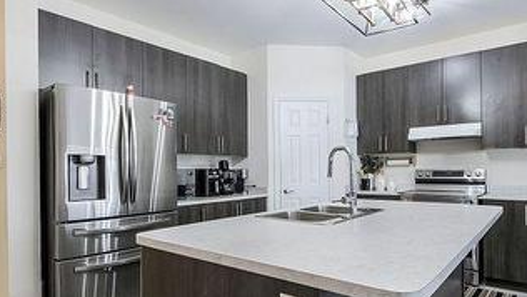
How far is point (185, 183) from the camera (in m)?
4.10
